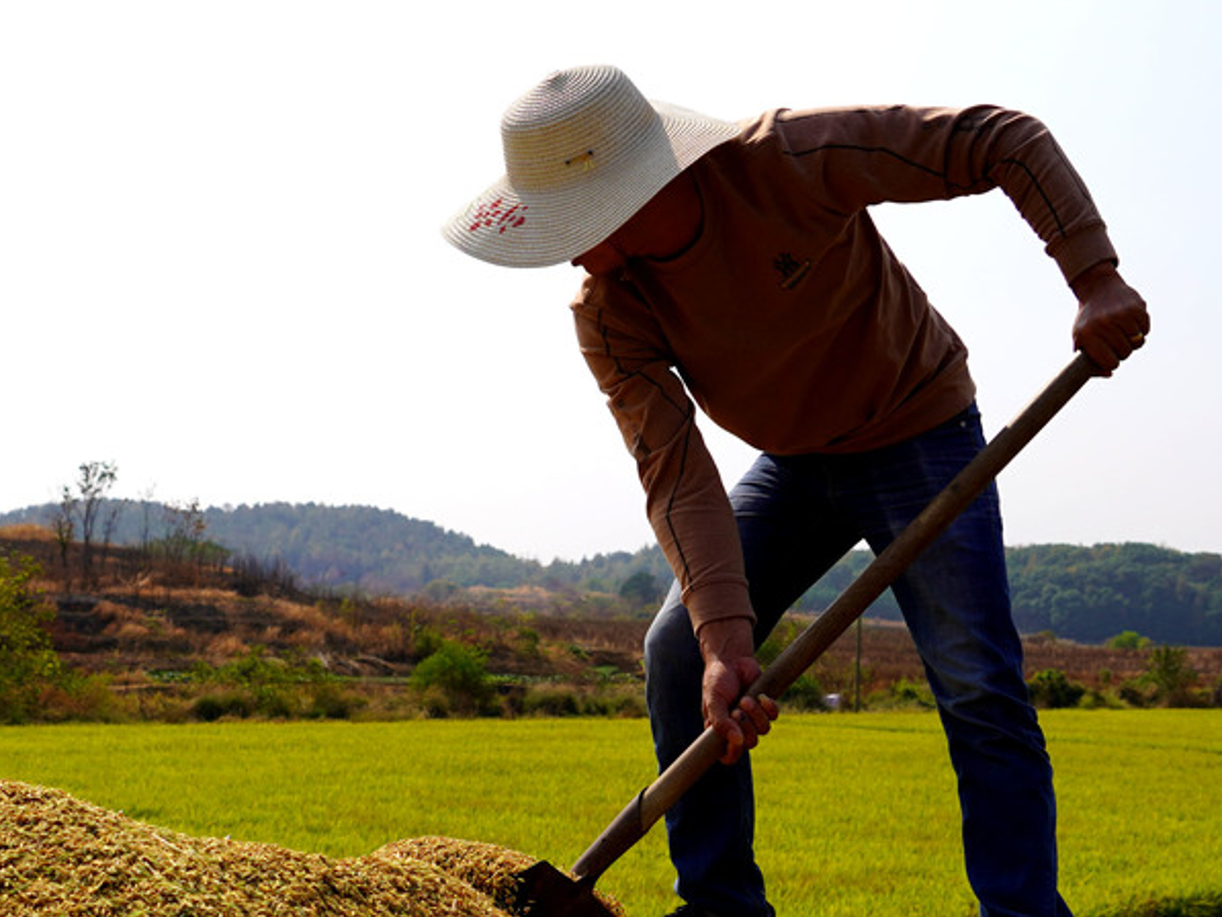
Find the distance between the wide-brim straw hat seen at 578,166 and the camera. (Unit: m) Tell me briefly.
Depth: 2.37 m.
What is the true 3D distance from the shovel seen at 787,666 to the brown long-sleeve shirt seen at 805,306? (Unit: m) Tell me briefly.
Around 0.61 m, point to point.
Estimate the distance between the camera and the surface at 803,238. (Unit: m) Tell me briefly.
About 2.45 m from the camera.
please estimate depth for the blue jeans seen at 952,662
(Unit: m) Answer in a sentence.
The depth is 2.45 m.
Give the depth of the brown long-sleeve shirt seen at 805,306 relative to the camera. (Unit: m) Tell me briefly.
Approximately 2.49 m.
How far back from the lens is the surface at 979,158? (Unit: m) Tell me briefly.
Looks like 2.37 m.
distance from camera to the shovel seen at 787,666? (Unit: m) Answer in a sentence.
I'd say 2.59 m.
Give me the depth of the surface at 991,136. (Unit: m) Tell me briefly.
2.35 m from the camera.
